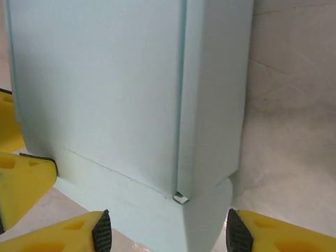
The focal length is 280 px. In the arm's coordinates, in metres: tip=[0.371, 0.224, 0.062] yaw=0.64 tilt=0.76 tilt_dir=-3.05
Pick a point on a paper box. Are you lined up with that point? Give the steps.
Paper box: pixel (104, 71)
Where the gripper would land if lowered vertically: (191, 211)
Offset right in the picture ≈ -0.038 m
Offset up in the picture ≈ 0.054 m
Picture right, in the arm's axes = (cos(yaw), sin(yaw)) = (cos(0.64), sin(0.64)) = (0.802, 0.597)
Picture up, in the arm's axes = (-sin(yaw), cos(yaw)) = (-0.597, 0.802)
Move = offset right × picture right + offset up × picture up = -0.038 × (0.802, 0.597) + 0.054 × (-0.597, 0.802) = (-0.063, 0.021) m
New position = tip + move = (0.371, 0.224) + (-0.063, 0.021) = (0.308, 0.245) m
Length of the move = √((-0.063)² + 0.021²) = 0.066 m
Lined up (within 0.02 m)? 0.066 ≥ 0.02, so no
